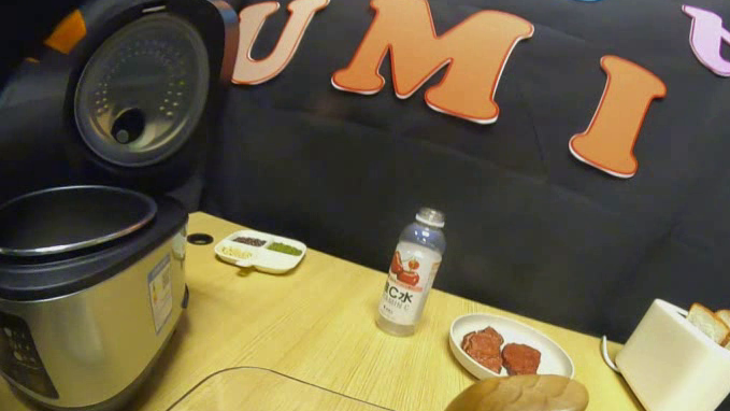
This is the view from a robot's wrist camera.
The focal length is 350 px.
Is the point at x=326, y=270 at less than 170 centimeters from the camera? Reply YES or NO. YES
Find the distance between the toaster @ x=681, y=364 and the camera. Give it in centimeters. 26.8 centimeters
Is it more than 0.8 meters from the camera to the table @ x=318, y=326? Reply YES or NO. NO
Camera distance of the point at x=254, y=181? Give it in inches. 33.7 inches
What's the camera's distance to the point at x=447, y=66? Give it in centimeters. 64.8 centimeters
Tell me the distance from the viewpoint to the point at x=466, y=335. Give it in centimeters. 44.9 centimeters
